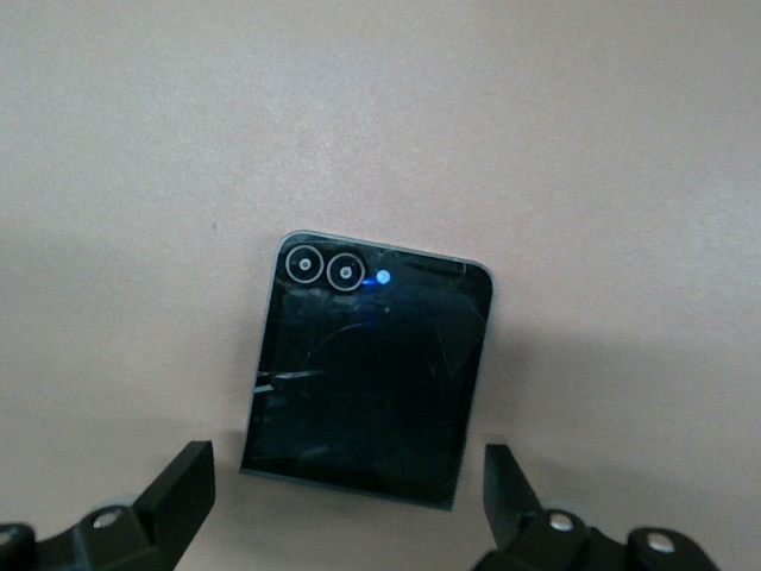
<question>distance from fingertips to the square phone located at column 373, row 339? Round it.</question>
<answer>4 cm</answer>
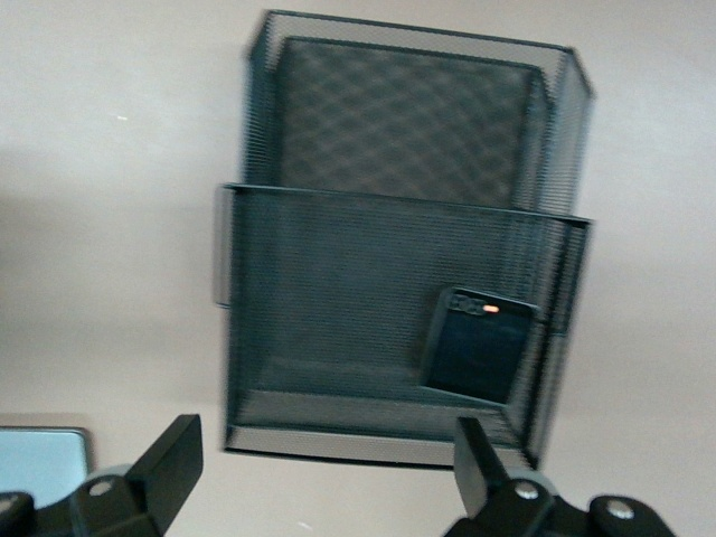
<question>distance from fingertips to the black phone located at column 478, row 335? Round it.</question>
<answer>18 cm</answer>
